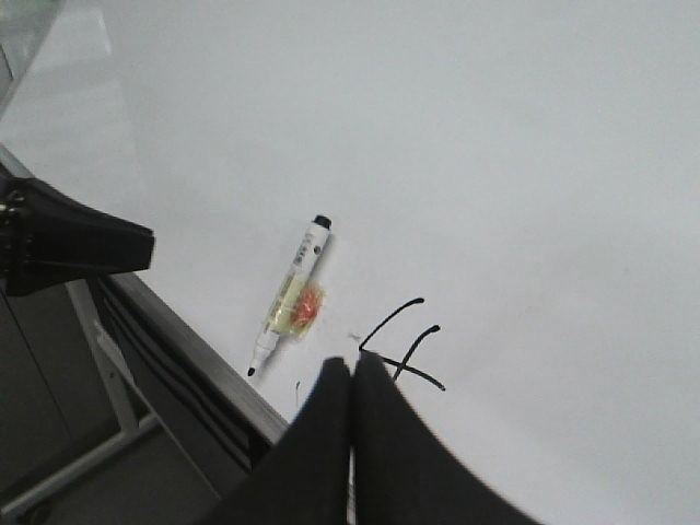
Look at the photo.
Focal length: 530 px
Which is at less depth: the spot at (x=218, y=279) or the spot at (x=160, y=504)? Between the spot at (x=218, y=279) and the spot at (x=160, y=504), the lens is nearest to the spot at (x=218, y=279).
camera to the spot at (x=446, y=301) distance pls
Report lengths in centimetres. The distance between the lens and the spot at (x=446, y=301) is 35.2 cm.
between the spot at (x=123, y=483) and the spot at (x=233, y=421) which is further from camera Of the spot at (x=123, y=483) and the spot at (x=233, y=421), the one with the larger depth is the spot at (x=123, y=483).
